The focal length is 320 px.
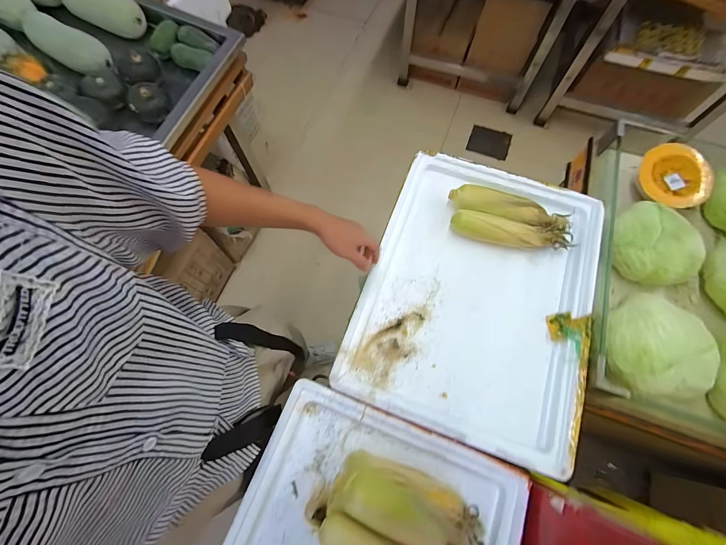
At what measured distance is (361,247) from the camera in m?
0.546

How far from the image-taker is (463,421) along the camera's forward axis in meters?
0.582

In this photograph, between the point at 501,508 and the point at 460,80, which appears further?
the point at 460,80

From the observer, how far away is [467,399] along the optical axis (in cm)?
60.7

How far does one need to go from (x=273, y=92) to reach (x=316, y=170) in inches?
22.91

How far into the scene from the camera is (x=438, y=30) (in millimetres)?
1707

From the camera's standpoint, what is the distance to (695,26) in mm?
1317

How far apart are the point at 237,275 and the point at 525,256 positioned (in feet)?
3.996

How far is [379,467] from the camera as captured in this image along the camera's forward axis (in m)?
0.531

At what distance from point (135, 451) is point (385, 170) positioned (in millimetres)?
2007

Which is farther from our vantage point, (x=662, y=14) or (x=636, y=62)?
(x=636, y=62)

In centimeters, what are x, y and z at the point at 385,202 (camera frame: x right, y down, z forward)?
(15.0, -46.6, 211.5)

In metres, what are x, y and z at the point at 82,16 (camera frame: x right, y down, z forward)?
(-0.817, -0.746, 0.923)

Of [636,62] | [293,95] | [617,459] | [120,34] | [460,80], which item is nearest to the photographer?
[120,34]

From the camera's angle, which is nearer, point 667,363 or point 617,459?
point 667,363

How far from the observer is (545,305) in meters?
0.657

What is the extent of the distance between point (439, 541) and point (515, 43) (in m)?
1.886

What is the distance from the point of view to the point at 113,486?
0.880ft

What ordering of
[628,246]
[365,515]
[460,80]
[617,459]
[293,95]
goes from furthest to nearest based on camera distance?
1. [293,95]
2. [460,80]
3. [617,459]
4. [628,246]
5. [365,515]

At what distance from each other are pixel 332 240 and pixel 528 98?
1962 mm

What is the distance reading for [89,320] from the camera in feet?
0.731

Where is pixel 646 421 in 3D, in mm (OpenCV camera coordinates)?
(537, 282, 601)

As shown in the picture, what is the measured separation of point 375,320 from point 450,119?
1.608 meters
